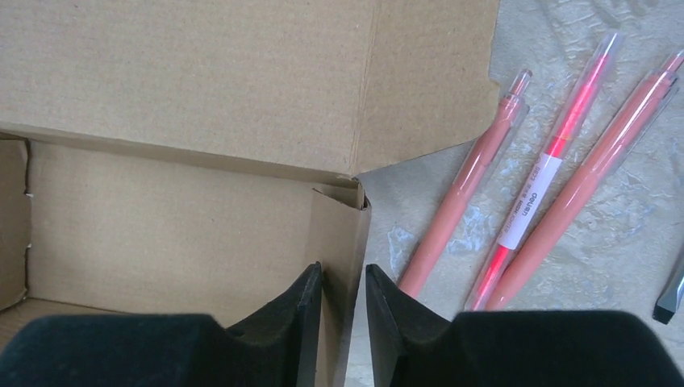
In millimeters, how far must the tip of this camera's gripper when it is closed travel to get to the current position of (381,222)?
43

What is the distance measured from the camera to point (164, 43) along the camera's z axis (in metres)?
0.12

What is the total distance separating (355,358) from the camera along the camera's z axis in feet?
0.71

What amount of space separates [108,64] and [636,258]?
0.836 ft

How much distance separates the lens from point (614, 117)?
15.7 centimetres

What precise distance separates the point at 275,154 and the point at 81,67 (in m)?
0.08

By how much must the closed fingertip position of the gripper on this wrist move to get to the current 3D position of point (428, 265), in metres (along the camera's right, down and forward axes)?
(0.043, 0.009, 0.032)

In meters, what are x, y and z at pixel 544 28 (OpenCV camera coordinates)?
(0.083, -0.072, 0.148)

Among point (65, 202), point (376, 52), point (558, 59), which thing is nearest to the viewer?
point (376, 52)

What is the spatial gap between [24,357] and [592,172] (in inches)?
7.53

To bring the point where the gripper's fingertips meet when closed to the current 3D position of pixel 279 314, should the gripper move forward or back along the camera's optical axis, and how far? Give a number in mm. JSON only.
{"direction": "back", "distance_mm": 61}

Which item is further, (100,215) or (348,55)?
(100,215)

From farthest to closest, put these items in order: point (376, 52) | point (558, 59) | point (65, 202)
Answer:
point (65, 202)
point (558, 59)
point (376, 52)

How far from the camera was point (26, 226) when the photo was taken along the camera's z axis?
0.18m

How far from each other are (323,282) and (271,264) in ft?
0.16

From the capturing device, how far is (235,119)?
0.12m

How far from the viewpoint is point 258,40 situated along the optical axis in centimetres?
12.2

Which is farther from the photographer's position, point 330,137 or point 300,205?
point 300,205

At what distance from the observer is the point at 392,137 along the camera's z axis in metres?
0.12

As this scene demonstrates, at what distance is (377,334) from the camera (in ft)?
0.30

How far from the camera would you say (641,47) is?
0.15 metres

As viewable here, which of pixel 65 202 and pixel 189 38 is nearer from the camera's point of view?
pixel 189 38

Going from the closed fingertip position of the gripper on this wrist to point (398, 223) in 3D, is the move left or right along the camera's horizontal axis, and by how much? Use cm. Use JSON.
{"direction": "right", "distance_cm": 2.8}

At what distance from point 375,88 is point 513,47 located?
0.07m

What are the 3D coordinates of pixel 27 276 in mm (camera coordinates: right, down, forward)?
(-178, 43, 192)

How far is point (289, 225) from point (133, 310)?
10.4cm

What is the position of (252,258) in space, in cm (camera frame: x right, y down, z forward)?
(-5.1, 3.2, 18.6)
